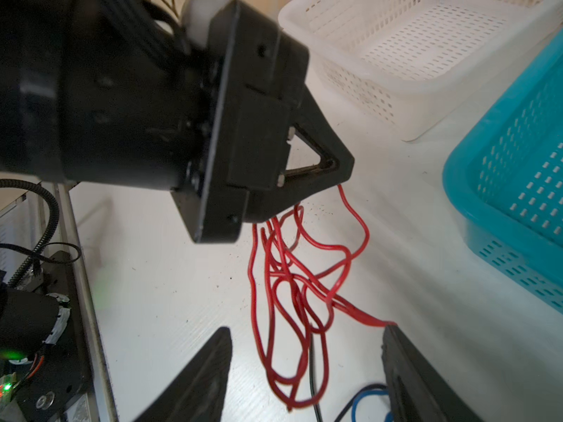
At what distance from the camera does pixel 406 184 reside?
25.7 centimetres

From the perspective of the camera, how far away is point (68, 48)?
6.6cm

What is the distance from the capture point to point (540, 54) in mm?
153

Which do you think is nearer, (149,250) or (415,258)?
(415,258)

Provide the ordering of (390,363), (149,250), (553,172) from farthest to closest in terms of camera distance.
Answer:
1. (149,250)
2. (553,172)
3. (390,363)

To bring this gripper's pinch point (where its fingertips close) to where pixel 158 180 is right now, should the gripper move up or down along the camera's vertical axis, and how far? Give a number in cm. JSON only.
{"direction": "up", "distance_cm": 5.9}

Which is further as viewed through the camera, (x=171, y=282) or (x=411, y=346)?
(x=171, y=282)

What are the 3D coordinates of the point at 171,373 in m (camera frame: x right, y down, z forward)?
(-0.107, 0.151, 0.250)

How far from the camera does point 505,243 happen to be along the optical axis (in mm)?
116

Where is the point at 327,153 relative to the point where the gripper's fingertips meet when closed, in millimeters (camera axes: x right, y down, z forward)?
(17, -80, 41)

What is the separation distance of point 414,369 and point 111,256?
0.394m

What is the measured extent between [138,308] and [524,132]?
1.391 feet

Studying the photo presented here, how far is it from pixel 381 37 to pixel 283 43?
1.417 feet

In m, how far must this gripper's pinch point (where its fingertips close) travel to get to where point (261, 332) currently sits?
0.157

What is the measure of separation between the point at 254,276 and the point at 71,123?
21.8cm

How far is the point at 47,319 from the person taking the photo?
0.297 metres

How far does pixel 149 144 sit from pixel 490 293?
10.24 inches

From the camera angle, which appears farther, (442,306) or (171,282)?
(171,282)

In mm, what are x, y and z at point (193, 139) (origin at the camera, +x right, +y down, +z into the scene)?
(-31, -24, 88)

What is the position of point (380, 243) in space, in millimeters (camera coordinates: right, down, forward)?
(104, 32, 237)

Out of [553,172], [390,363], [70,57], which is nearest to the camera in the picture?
[70,57]

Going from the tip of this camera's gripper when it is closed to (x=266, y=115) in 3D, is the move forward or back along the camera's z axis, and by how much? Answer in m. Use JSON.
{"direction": "back", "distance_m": 0.020}

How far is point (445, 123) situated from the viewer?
0.276 meters

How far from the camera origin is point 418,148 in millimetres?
273

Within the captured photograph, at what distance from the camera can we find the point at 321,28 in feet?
1.233

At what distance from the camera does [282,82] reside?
0.077 m

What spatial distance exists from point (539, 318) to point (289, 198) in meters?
0.223
